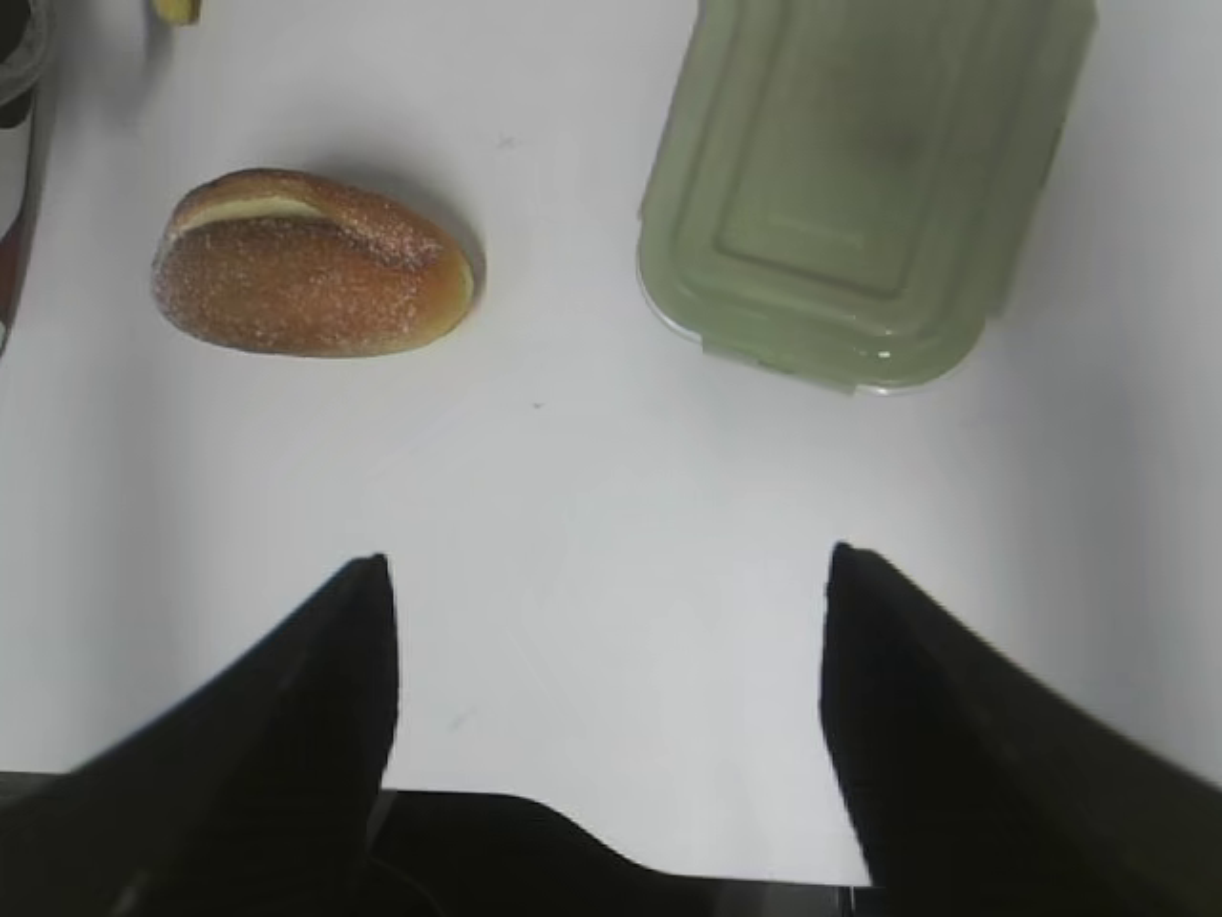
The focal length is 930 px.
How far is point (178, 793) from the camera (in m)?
0.070
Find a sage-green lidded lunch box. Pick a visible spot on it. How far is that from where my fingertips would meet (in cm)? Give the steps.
Where the fingertips would meet: at (606, 620), depth ≈ 12.1 cm
Sage-green lidded lunch box: at (860, 182), depth ≈ 25.9 cm
Forward = object depth - fingertip depth = 25.9 - 12.1 = 13.8 cm
Right of the fingertips ≈ 6.9 cm
Down from the fingertips ≈ -9.2 cm
Total distance = √(forward² + right² + down²) = √(13.8² + 6.9² + (-9.2)²) = 18.0 cm
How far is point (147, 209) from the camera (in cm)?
38.7
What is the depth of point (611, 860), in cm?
33.9
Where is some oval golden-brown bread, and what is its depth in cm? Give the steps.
Position in the image: (317, 262)
Edge pixels: (159, 251), (473, 280)
Size in the image = √((473 - 159)² + (280 - 251)²) = 315 px
Real size ≈ 10.7 cm
Distance = focal length × real size / size in the image = 930 × 10.7 / 315 = 31.6 cm
